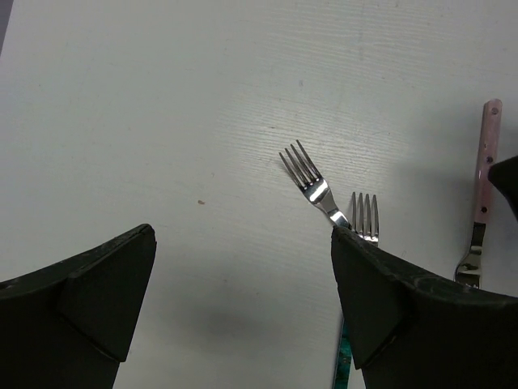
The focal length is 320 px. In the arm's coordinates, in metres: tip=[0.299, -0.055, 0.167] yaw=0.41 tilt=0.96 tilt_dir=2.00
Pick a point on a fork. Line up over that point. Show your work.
Fork: at (303, 170)
Spot straight below the gripper: (255, 227)
Error right in the picture ≈ 0.046 m
Error up in the picture ≈ 0.055 m
Picture right, in the arm's axes = (cos(yaw), sin(yaw)) = (cos(0.41), sin(0.41)) = (0.917, 0.399)
Picture up, in the arm's axes = (-sin(yaw), cos(yaw)) = (-0.399, 0.917)
Move = error right × picture right + error up × picture up = 0.046 × (0.917, 0.399) + 0.055 × (-0.399, 0.917) = (0.020, 0.069) m
Target = tip + move = (0.299, -0.055) + (0.020, 0.069) = (0.319, 0.014) m
Length of the move = √(0.020² + 0.069²) = 0.072 m
Lined up before moving (within 0.02 m)? 0.072 ≥ 0.02, so no
